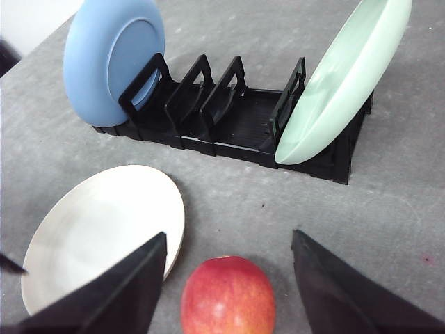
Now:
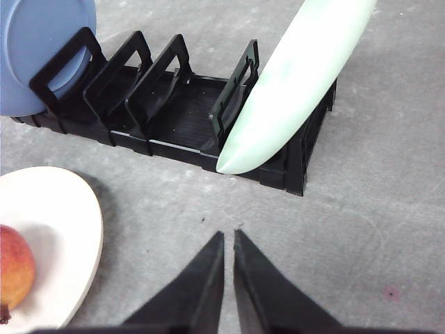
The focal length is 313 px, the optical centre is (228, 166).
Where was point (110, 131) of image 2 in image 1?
[181, 137]
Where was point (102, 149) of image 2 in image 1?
[174, 152]
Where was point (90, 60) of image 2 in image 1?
[159, 79]
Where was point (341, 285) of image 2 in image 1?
[384, 253]
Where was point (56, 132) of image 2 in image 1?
[134, 140]
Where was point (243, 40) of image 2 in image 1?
[287, 57]
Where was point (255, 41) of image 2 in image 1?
[303, 58]
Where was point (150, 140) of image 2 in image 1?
[215, 143]
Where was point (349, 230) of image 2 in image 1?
[389, 211]
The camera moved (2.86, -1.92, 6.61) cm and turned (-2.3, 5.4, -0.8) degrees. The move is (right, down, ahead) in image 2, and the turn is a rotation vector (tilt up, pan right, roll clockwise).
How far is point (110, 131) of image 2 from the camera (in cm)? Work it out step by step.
In image 1: (181, 137)
Lens distortion: small
Without the rotation = (181, 137) rotated by (2.3, -5.4, 0.8) degrees = (151, 123)
Shift in x = 151 - 110 = 41 px
Pixels from centre = 151 - 228 = -77 px
Depth = (focal length * move right - pixels from centre * move ahead) / shift = (313 * 2.86 - (-77) * 6.61) / 41 = (895.18 - (-508.97)) / 41 = 1404.15 / 41 = 34.2 cm
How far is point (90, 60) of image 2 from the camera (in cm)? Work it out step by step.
In image 1: (159, 79)
Lens distortion: small
Without the rotation = (159, 79) rotated by (2.3, -5.4, 0.8) degrees = (128, 62)
Shift in x = 128 - 90 = 38 px
Pixels from centre = 128 - 228 = -100 px
Depth = (focal length * move right - pixels from centre * move ahead) / shift = (313 * 2.86 - (-100) * 6.61) / 38 = (895.18 - (-661)) / 38 = 1556.18 / 38 = 41.0 cm
